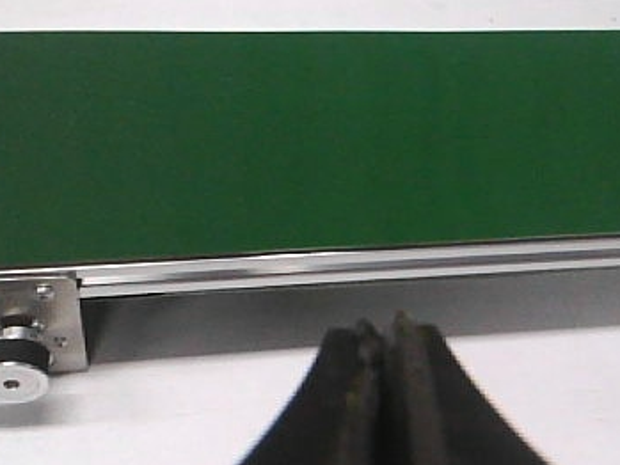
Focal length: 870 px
Seen from the camera, pixel (48, 421) lies at a depth of 15 inches.
Measured from the camera, pixel (121, 441) is 15 inches away.
Along the camera's viewing axis, pixel (254, 359) is 16 inches out.
